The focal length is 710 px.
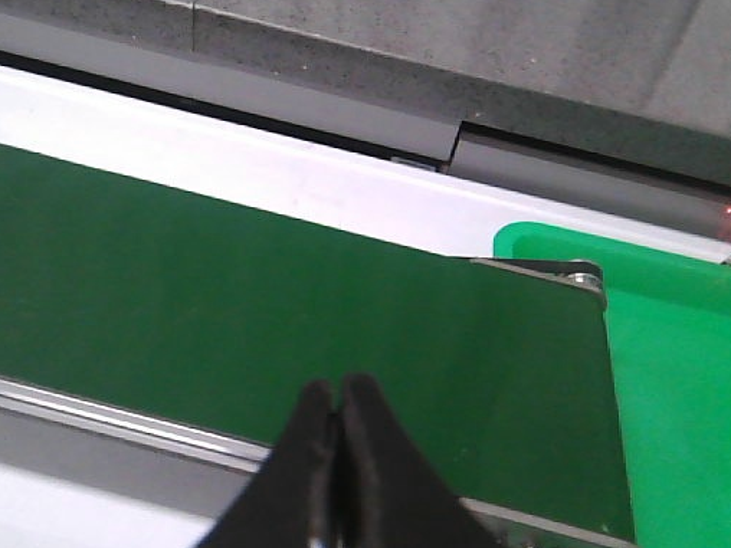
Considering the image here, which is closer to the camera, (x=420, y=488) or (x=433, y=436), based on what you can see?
(x=420, y=488)

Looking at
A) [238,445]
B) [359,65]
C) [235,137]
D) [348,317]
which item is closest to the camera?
[238,445]

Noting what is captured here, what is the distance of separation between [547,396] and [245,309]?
0.495 ft

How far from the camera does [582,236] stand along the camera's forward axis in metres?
0.506

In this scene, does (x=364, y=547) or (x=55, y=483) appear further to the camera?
(x=55, y=483)

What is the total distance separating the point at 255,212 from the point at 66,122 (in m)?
0.229

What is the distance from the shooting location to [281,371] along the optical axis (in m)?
0.326

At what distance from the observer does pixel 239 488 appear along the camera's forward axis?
343mm

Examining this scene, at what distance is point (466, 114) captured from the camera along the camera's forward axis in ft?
1.771

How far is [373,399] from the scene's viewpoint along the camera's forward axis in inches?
4.12

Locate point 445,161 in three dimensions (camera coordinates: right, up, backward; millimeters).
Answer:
(66, 93, -588)

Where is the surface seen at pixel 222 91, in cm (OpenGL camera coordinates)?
(-11.6, 14.8, -56.6)

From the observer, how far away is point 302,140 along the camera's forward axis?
589mm

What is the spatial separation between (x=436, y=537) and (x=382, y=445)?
20 mm

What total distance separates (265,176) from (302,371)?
243 millimetres

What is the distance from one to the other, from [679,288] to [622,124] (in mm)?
125

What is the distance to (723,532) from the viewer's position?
0.388 m

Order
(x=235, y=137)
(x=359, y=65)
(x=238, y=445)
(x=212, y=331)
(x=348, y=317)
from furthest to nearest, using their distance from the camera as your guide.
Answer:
(x=235, y=137) > (x=359, y=65) > (x=348, y=317) > (x=212, y=331) > (x=238, y=445)

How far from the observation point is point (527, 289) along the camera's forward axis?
398mm

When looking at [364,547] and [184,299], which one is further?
[184,299]

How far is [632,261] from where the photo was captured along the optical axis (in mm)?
504

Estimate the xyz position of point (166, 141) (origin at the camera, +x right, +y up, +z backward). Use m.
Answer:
(-0.155, 0.103, -0.541)

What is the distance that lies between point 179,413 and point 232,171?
269 mm
